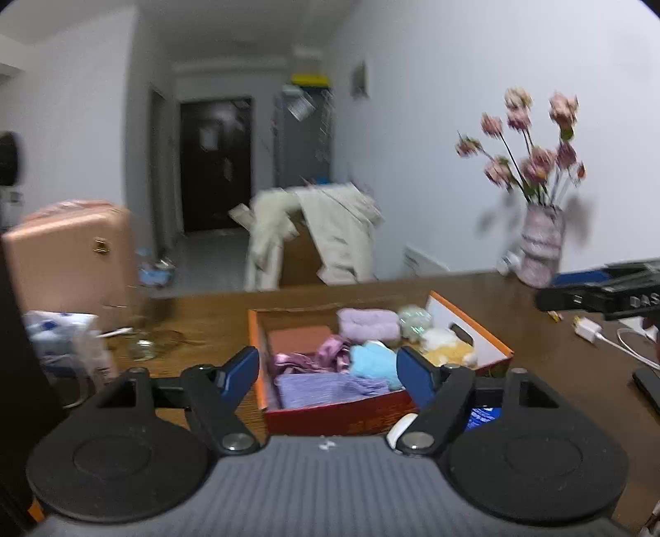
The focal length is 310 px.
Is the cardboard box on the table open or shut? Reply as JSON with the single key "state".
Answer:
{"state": "open"}
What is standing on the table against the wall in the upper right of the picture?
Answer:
a vase of flowers
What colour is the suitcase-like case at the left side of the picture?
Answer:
pink
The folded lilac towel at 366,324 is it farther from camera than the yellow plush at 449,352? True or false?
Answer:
true
